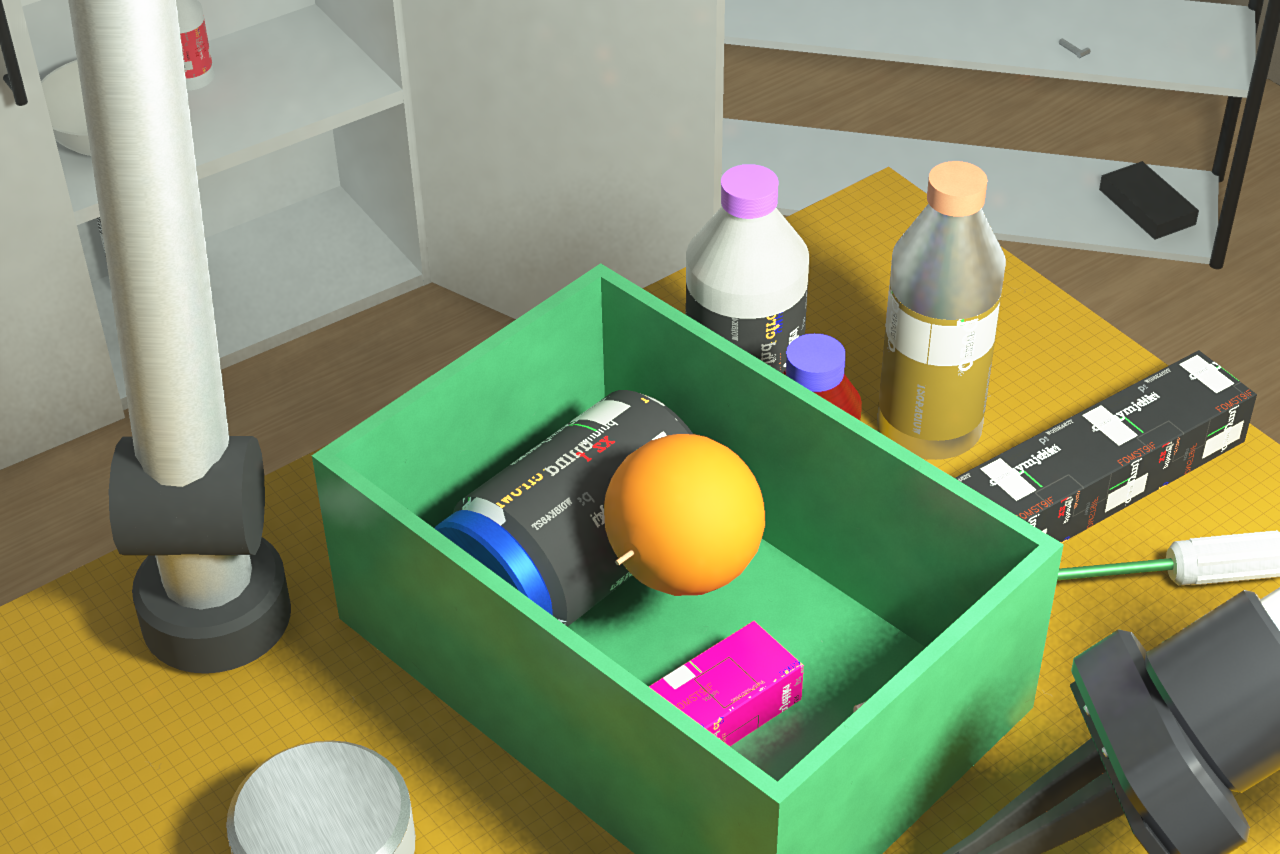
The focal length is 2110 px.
Input: Estimate depth: the screwdriver located at x=1202, y=560. Answer in a sentence.
Output: Along the camera's viewing axis, the screwdriver located at x=1202, y=560 is 109.7 centimeters out.
Input: Estimate depth: the box located at x=1119, y=448. Answer in a sentence.
Output: Along the camera's viewing axis, the box located at x=1119, y=448 is 113.5 centimeters out.
Input: Estimate depth: the spot at pixel x=830, y=415. Answer in a sentence.
Output: Along the camera's viewing axis, the spot at pixel x=830, y=415 is 103.8 centimeters out.
Input: Estimate depth: the bottle located at x=942, y=319. Answer in a sentence.
Output: Along the camera's viewing axis, the bottle located at x=942, y=319 is 111.3 centimeters out.
Input: Estimate depth: the spot at pixel x=1208, y=705. Answer in a sentence.
Output: Along the camera's viewing axis, the spot at pixel x=1208, y=705 is 82.4 centimeters out.
